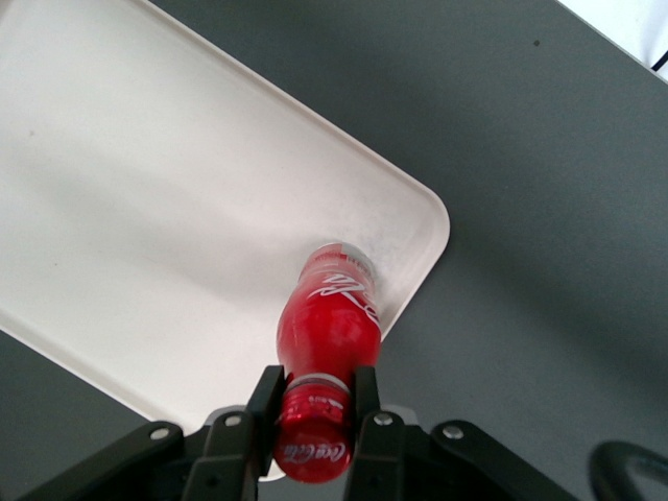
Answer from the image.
1. Can you tell me which is farther away, the red coke bottle located at <329, 313> or the cream tray located at <157, 188>?
(A) the red coke bottle
(B) the cream tray
(B) the cream tray
2. At what distance from the camera does the spot at pixel <209, 80> appear?
(A) 62.7 cm
(B) 30.3 cm
(C) 14.7 cm
(D) 7.1 cm
(B) 30.3 cm
3. The spot at pixel <50, 460>: less than 10 cm from camera?
(A) No
(B) Yes
(A) No
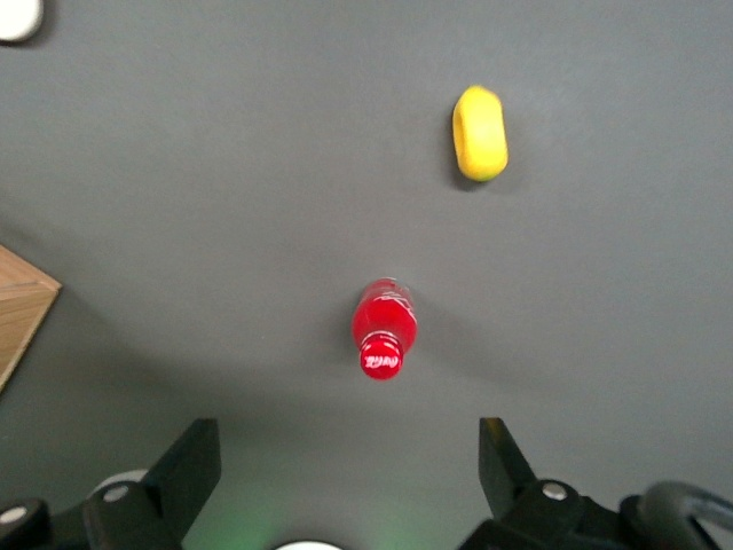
4. Can you tell me which is farther away, the spot at pixel <393, 40> or the bottle located at <383, 325>?
(A) the spot at pixel <393, 40>
(B) the bottle located at <383, 325>
(A) the spot at pixel <393, 40>
5. At what distance from the camera does the lemon located at <481, 134> appear?
(A) 39.6 cm
(B) 82.2 cm
(A) 39.6 cm
6. The spot at pixel <252, 528>: less than 30 cm from camera?
(A) No
(B) Yes
(A) No
